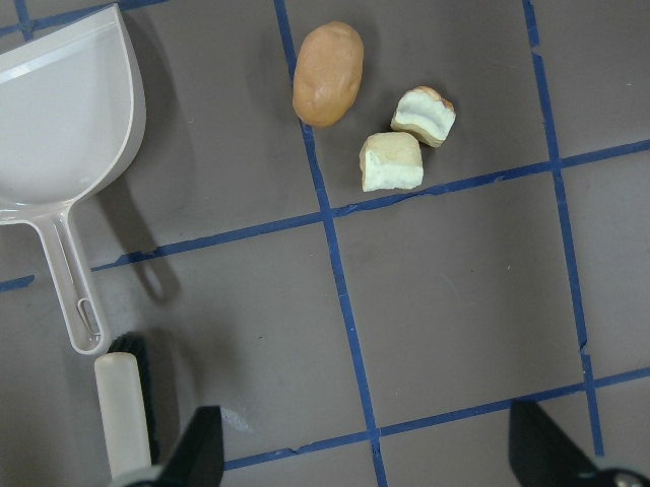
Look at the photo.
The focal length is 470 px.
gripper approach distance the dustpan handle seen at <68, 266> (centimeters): 24.3
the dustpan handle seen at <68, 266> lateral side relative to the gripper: left
